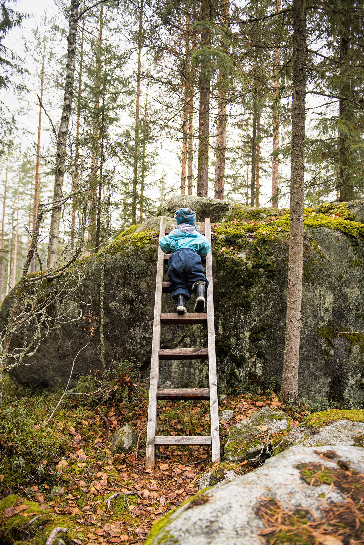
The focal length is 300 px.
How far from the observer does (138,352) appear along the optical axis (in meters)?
5.04

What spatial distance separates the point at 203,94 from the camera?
8.45 metres

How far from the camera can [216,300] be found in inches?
197

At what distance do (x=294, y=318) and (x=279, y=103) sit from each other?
471cm

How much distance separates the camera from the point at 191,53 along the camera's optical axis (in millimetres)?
7512

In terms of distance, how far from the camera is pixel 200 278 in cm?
427

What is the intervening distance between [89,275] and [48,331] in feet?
3.93

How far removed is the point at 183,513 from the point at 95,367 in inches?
162

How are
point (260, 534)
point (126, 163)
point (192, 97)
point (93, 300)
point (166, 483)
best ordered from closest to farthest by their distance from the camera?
point (260, 534) → point (166, 483) → point (93, 300) → point (192, 97) → point (126, 163)

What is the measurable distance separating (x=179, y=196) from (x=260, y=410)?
5.02m

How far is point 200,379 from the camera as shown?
4824 mm

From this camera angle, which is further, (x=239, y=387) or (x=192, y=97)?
(x=192, y=97)

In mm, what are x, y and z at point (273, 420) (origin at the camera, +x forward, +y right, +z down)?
(3375, 1032, 1663)

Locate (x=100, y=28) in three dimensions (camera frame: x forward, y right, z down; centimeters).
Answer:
(1335, -363, -1087)

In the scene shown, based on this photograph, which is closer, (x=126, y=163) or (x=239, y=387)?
(x=239, y=387)

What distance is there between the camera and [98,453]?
3.56 m

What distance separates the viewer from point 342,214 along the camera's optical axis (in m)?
5.85

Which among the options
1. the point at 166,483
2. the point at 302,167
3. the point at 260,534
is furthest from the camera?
the point at 302,167

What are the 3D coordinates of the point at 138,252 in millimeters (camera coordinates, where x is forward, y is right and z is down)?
(5355, -780, -355)

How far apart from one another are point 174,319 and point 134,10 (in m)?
10.3

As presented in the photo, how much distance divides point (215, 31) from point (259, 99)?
1.72 m

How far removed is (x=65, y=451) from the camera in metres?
3.38

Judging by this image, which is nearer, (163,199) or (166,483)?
(166,483)
